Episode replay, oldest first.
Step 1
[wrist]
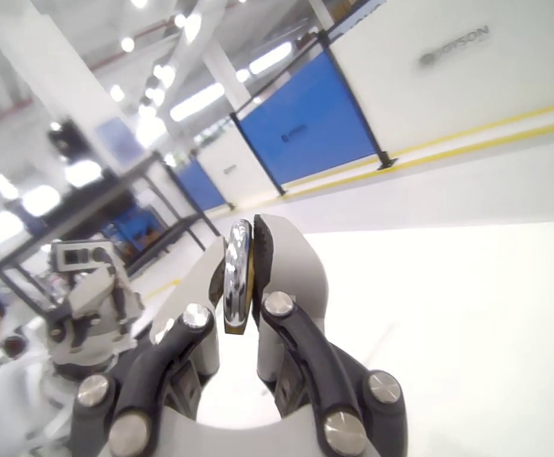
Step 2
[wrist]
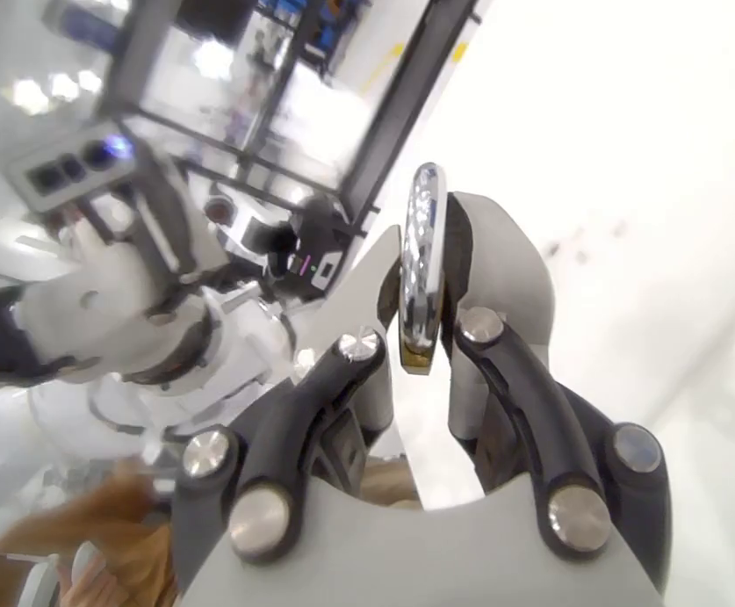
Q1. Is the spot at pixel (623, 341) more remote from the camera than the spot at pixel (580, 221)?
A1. nope

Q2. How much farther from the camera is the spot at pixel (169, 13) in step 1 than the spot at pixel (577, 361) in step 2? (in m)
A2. 3.98

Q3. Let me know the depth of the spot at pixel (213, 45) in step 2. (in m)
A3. 3.74

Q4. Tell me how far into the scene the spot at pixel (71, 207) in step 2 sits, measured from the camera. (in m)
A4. 0.23

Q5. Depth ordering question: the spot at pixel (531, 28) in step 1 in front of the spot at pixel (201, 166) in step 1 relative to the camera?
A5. yep

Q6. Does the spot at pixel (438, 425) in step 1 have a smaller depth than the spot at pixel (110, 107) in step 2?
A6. yep

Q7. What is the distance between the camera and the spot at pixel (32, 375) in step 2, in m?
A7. 0.21

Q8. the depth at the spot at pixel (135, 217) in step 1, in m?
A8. 4.39

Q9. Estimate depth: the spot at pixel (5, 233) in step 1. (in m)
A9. 3.93

